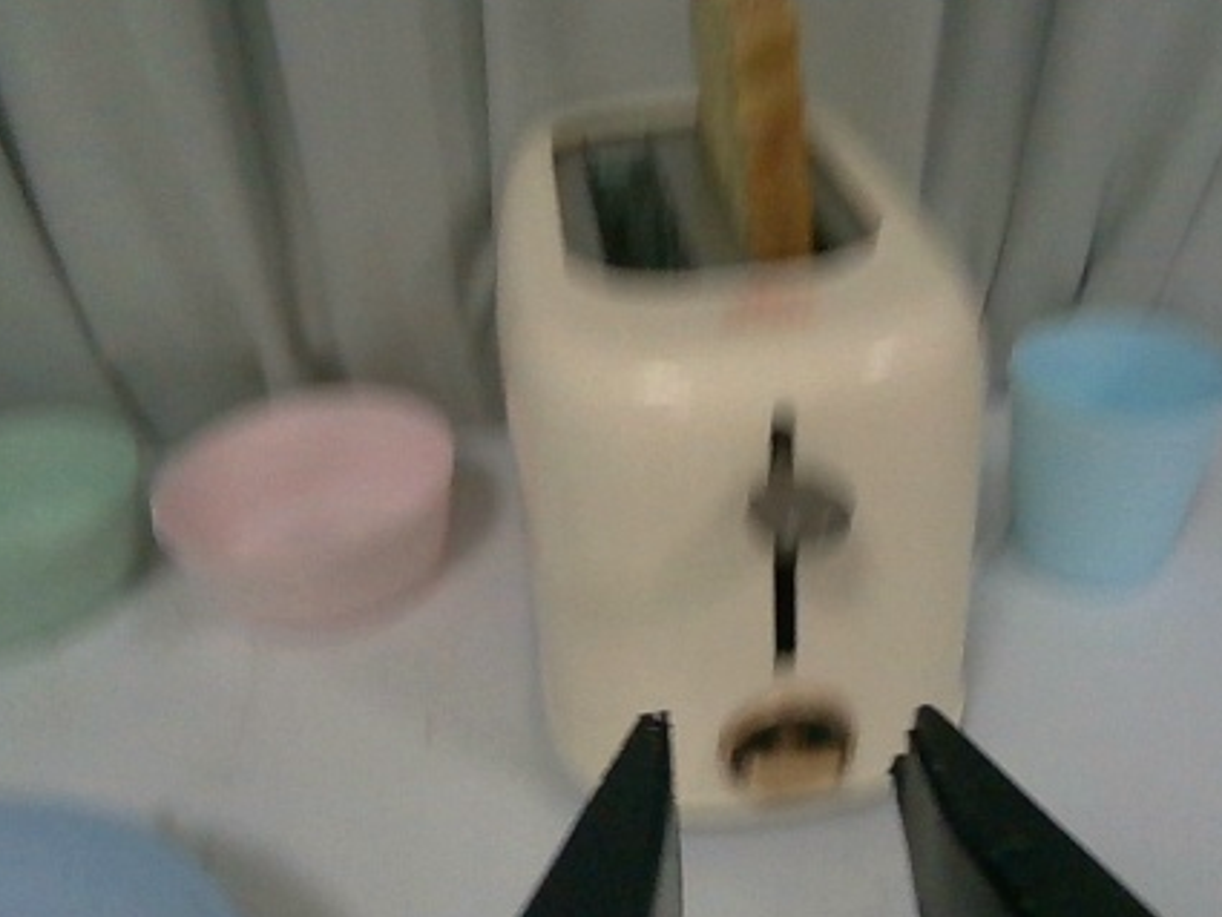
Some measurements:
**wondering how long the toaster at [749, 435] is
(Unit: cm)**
17cm.

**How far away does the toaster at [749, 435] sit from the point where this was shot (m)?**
0.27m.

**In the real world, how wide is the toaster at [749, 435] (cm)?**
12cm.

